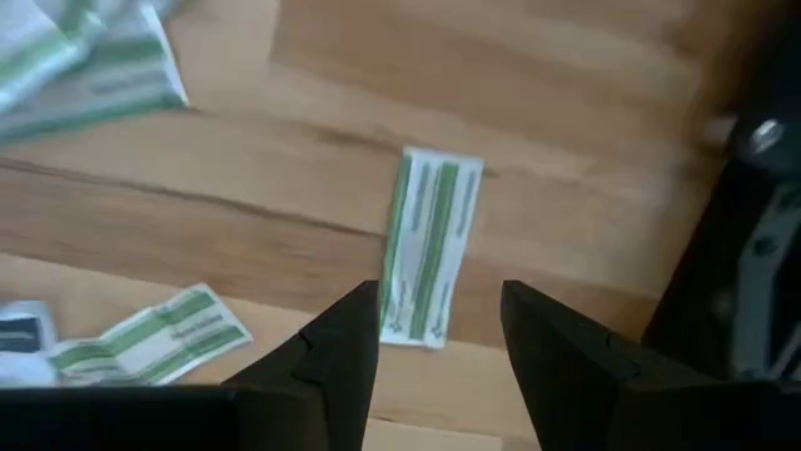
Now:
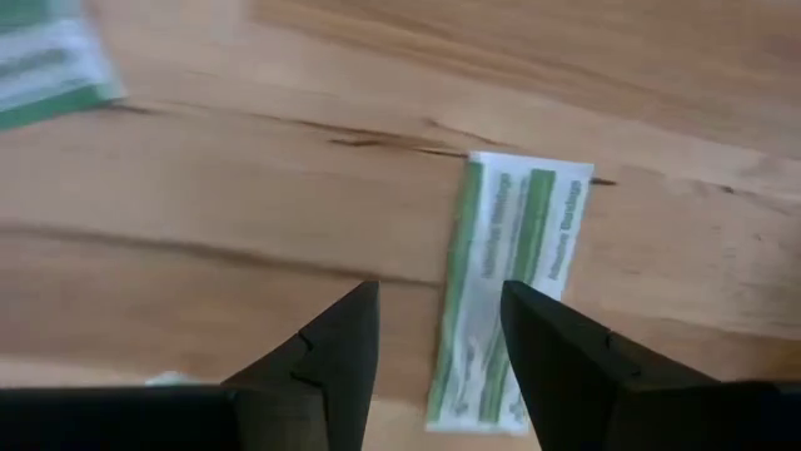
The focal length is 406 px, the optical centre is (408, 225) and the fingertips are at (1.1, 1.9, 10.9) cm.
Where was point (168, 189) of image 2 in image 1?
[210, 162]
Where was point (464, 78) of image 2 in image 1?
[404, 103]
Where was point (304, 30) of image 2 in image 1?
[304, 70]
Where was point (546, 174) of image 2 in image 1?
[453, 165]
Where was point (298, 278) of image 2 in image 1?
[290, 225]
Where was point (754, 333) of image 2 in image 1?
[604, 286]
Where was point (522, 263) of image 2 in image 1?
[437, 224]
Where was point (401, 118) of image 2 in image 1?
[359, 124]
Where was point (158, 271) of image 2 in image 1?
[198, 214]
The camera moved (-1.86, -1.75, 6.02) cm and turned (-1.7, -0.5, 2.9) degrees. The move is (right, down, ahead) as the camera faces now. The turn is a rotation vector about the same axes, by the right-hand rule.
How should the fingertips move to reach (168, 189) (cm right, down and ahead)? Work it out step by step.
Same point in image 1: (210, 162)
Lens distortion: small
Corrected for the turn = (210, 162) rotated by (1.7, 0.5, -2.9) degrees = (210, 160)
Shift in x = 210 - 168 = 42 px
Pixels from centre = 210 - 408 = -198 px
Depth = (focal length * move right - pixels from centre * move ahead) / shift = (406 * (-1.86) - (-198) * 6.02) / 42 = (-755.16 - (-1191.96)) / 42 = 436.8 / 42 = 10.4 cm
Right of the camera = (x - centre x) * depth / focal length = (168 - 408) * 10.4 / 406 = -6.1 cm
Down from the camera = (y - centre y) * depth / focal length = (189 - 225) * 10.4 / 406 = -0.9 cm
Offset = (right, down, depth) - fingertips = (-6.1, -0.9, 10.4) - (1.1, 1.9, 10.9) = (-7.2, -2.8, -0.5) cm
Is that point where the fingertips would close? no
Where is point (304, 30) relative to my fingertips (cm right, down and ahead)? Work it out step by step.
Same point in image 1: (304, 70)
Lens distortion: small
Corrected for the turn = (304, 70) rotated by (1.7, 0.5, -2.9) degrees = (298, 62)
Shift in y = 62 - 30 = 32 px
Pixels from centre = 62 - 225 = -163 px
Depth = (focal length * move down - pixels from centre * move ahead) / shift = (406 * (-1.75) - (-163) * 6.02) / 32 = (-710.5 - (-981.26)) / 32 = 270.76 / 32 = 8.5 cm
Right of the camera = (x - centre x) * depth / focal length = (304 - 408) * 8.5 / 406 = -2.2 cm
Down from the camera = (y - centre y) * depth / focal length = (30 - 225) * 8.5 / 406 = -4.1 cm
Offset = (right, down, depth) - fingertips = (-2.2, -4.1, 8.5) - (1.1, 1.9, 10.9) = (-3.3, -6.0, -2.4) cm
Is that point where the fingertips would close? no
